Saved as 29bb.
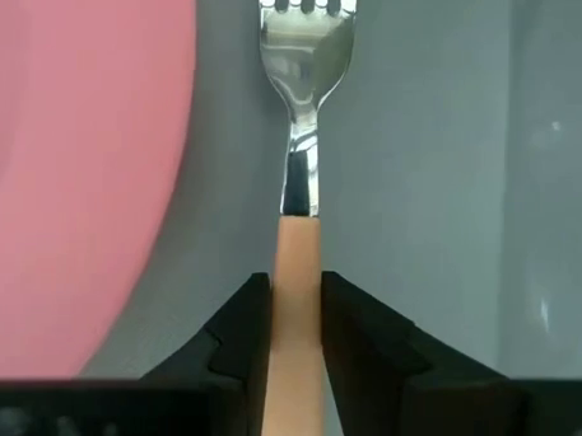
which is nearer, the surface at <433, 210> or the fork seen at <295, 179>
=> It looks like the fork seen at <295, 179> is nearer.
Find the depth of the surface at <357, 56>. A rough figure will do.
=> Looks like 5 in.
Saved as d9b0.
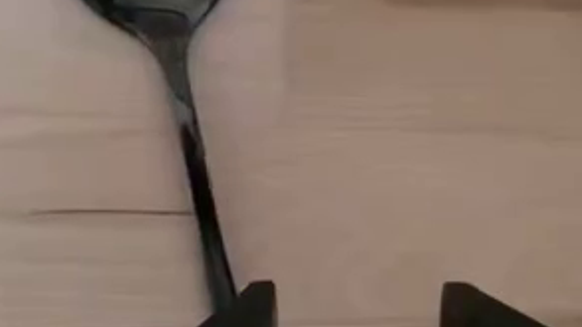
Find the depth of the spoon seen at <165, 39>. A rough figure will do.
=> About 5 in.
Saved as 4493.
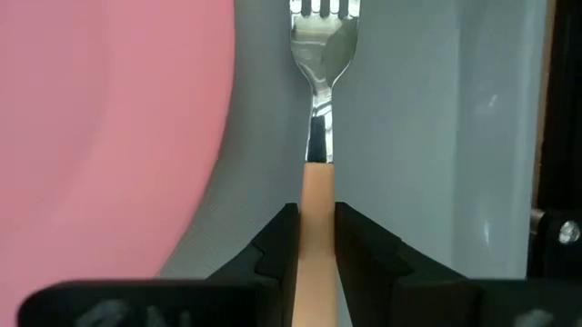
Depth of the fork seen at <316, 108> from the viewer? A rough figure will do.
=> 4 in, roughly.
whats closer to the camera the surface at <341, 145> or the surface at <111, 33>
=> Going with the surface at <111, 33>.
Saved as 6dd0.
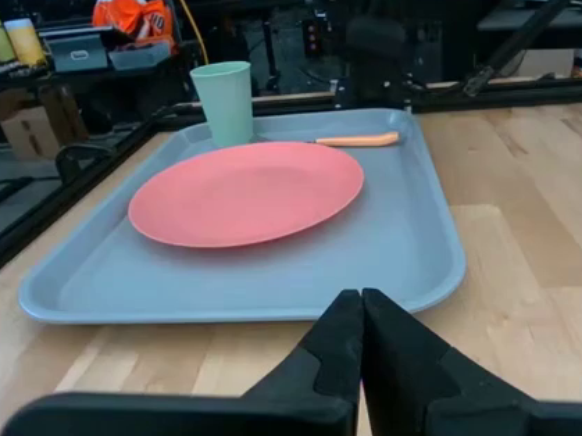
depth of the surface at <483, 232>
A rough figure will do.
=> 15 in, roughly.
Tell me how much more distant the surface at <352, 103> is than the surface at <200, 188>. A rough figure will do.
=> Around 7 in, I think.
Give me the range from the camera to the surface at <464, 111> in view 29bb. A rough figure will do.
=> About 5 in from the camera.
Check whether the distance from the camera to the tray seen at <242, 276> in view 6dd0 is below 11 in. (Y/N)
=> N
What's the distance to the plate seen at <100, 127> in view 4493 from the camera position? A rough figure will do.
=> 4 in or so.
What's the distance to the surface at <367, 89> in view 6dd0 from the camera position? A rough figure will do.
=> Roughly 27 in.
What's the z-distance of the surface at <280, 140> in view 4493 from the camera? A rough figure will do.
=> Maybe 4 in.
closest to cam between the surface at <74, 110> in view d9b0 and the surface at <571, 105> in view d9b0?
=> I'd say the surface at <74, 110> in view d9b0.
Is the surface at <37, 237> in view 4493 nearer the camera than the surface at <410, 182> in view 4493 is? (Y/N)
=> Y
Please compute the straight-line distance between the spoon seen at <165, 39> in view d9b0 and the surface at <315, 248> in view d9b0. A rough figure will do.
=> Roughly 2 in.
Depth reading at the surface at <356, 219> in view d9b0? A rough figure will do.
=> The depth is 6 in.
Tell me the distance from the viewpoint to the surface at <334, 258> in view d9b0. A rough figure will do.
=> Looks like 6 in.
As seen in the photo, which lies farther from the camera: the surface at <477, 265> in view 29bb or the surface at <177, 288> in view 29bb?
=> It's the surface at <477, 265> in view 29bb.
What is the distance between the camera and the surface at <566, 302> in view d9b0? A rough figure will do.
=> I'd estimate 7 in.
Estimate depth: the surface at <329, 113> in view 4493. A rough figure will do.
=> 4 in, roughly.
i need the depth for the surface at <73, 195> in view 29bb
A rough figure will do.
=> The surface at <73, 195> in view 29bb sits about 4 in away.
